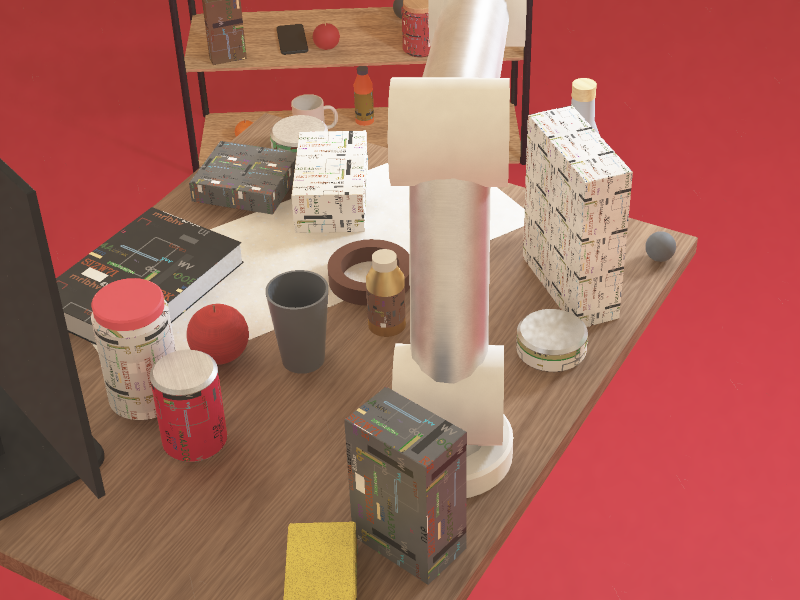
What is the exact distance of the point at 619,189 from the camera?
5.305ft

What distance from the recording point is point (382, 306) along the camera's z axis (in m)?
1.701

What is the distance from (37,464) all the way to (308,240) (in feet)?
1.664

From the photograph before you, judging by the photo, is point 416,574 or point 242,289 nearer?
point 416,574

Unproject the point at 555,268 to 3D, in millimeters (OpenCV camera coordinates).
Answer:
(194, -39, 1746)

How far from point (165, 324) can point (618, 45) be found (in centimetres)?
283.9

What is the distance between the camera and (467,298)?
1.424 m

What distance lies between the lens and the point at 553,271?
1755mm

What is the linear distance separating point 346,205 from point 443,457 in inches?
24.20

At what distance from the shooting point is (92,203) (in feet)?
11.721

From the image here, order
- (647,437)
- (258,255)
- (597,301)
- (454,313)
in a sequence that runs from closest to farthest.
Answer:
(454,313) → (597,301) → (258,255) → (647,437)

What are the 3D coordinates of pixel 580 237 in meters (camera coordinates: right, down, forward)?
(0.213, -0.074, 1.646)

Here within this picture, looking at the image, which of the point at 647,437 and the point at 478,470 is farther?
the point at 647,437

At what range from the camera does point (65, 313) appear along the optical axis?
5.696 feet

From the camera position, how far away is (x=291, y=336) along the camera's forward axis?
163.8 centimetres

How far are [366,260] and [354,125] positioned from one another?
2.015 m

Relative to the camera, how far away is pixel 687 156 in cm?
366.8
